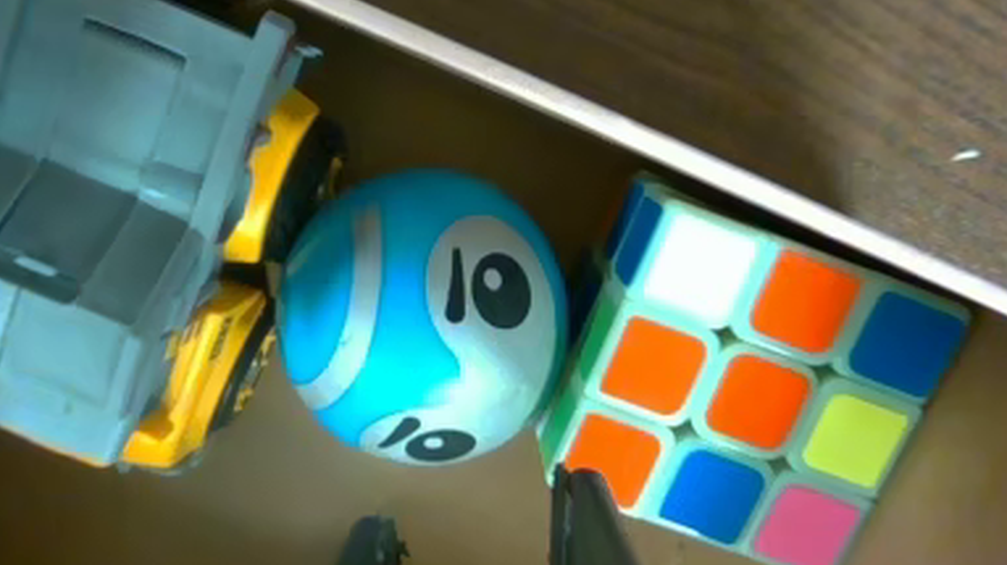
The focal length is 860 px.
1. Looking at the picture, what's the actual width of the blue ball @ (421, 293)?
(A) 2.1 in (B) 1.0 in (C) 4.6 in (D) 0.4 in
A
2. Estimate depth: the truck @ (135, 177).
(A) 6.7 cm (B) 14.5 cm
B
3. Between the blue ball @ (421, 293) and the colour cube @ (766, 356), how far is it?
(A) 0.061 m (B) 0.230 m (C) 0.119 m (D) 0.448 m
A
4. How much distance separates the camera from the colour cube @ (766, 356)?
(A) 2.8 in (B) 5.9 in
B
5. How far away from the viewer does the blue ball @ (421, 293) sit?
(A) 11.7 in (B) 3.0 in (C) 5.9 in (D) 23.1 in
C
